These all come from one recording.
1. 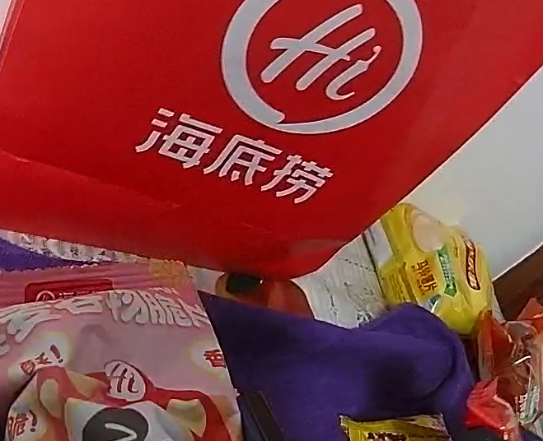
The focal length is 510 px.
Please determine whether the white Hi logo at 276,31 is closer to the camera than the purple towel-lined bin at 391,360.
yes

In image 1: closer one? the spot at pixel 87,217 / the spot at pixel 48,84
the spot at pixel 48,84

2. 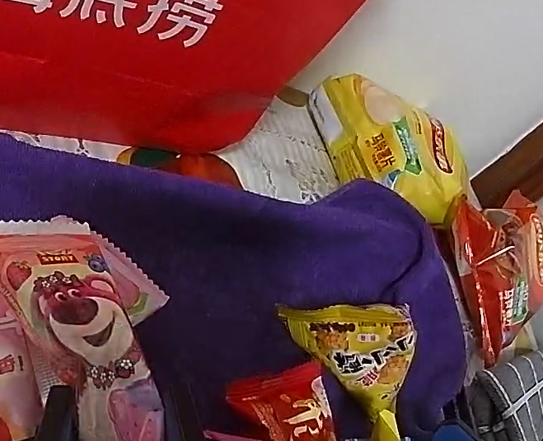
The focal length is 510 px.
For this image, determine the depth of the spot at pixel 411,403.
0.268 m

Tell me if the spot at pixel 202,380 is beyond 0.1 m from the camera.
yes

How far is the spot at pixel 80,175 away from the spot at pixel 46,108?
0.049 m

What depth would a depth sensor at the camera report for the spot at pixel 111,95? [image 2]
0.220 m

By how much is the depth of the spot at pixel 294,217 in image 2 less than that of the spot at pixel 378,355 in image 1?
0.055 m

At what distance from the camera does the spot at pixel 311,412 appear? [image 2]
0.210 m

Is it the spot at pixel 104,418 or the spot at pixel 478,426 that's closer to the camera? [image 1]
the spot at pixel 104,418

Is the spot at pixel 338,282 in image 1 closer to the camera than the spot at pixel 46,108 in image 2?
no

